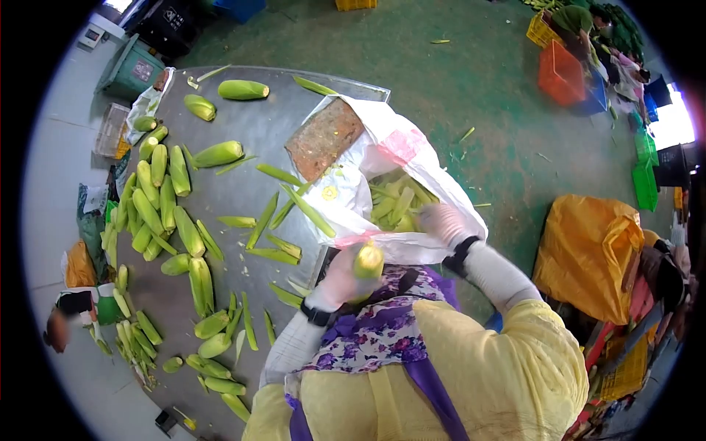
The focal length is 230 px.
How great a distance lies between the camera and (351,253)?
15.84 inches

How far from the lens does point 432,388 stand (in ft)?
0.564

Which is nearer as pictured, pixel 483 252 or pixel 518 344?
pixel 518 344

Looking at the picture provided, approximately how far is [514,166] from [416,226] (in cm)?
97.3

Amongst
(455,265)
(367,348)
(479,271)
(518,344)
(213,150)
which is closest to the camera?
(518,344)

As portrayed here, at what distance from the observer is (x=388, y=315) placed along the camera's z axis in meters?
0.308

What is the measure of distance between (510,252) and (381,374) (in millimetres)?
1401

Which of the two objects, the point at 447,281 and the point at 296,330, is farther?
the point at 447,281

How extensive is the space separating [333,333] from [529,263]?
1.495 metres

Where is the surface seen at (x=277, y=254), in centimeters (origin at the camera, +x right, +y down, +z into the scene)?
(-22.5, 8.3, 57.5)

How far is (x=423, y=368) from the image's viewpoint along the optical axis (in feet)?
0.644

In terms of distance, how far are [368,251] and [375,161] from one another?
374 mm

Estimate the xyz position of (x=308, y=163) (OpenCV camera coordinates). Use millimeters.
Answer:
(-133, -150, 536)

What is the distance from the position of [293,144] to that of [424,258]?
1.581 feet

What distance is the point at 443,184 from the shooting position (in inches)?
20.66

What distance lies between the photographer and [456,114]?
1.251 metres

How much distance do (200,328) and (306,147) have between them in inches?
26.38

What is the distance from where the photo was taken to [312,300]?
0.380 m

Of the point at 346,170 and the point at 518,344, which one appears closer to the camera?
the point at 518,344

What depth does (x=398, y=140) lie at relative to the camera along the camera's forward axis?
0.522 m

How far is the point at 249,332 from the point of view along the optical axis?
61.2 cm

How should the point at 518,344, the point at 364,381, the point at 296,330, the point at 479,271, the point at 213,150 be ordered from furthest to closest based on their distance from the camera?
the point at 213,150 → the point at 479,271 → the point at 296,330 → the point at 364,381 → the point at 518,344

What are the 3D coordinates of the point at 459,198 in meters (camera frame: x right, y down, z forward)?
(0.253, -0.065, 0.537)
